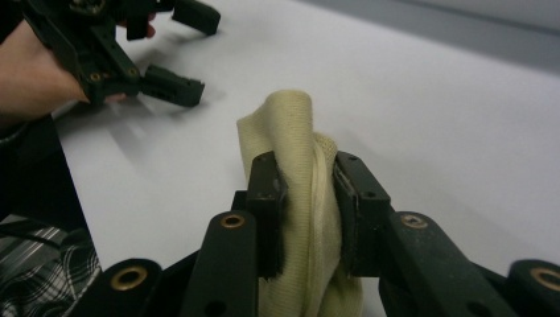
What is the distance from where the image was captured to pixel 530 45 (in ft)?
0.51

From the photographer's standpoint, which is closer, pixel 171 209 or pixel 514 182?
pixel 514 182

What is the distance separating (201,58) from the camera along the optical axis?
0.26m

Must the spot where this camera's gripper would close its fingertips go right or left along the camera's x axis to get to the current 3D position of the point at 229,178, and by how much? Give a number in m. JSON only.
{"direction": "left", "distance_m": 0.040}

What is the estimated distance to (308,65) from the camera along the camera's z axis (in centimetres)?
20.6

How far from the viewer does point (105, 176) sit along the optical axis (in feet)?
0.70

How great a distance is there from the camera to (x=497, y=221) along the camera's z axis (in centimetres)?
11.7

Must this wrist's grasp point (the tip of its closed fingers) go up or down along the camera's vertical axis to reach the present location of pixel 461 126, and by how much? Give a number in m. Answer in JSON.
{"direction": "up", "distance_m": 0.023}

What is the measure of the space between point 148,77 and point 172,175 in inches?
2.70

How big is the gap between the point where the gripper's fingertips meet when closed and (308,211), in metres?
0.03

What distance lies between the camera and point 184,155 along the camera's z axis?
0.20m

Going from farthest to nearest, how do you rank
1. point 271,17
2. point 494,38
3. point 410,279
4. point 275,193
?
point 271,17, point 494,38, point 275,193, point 410,279

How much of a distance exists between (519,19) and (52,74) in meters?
0.30

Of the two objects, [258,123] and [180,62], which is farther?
[180,62]

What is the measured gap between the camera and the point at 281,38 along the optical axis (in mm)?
233

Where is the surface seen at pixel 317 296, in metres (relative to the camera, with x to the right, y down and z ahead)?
(0.010, 0.037, 0.077)

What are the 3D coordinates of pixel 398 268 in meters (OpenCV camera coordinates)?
(0.027, 0.025, 0.066)

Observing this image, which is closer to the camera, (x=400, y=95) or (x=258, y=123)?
(x=258, y=123)

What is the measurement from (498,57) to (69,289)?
1.208 feet

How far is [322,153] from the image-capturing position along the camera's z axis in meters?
0.10

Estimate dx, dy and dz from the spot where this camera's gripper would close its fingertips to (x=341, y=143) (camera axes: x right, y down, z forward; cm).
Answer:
(2.6, -1.5, 5.0)

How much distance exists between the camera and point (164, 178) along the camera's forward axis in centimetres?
19.3

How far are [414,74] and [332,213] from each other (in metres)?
0.13

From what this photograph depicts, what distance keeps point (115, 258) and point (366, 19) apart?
0.23 m

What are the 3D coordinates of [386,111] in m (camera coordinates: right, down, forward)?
(0.061, -0.027, 0.164)

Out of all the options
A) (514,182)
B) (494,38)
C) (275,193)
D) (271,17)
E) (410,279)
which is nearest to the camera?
(410,279)
